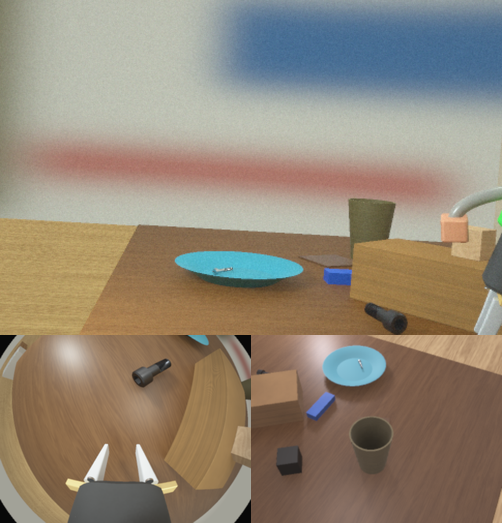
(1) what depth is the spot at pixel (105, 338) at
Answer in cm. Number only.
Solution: 9.9
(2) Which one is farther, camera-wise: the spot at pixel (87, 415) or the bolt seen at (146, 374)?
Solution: spot at pixel (87, 415)
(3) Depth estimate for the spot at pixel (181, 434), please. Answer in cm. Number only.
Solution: 11.1
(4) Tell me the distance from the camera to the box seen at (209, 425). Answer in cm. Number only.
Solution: 6.7
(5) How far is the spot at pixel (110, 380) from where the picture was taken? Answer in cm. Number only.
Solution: 11.0
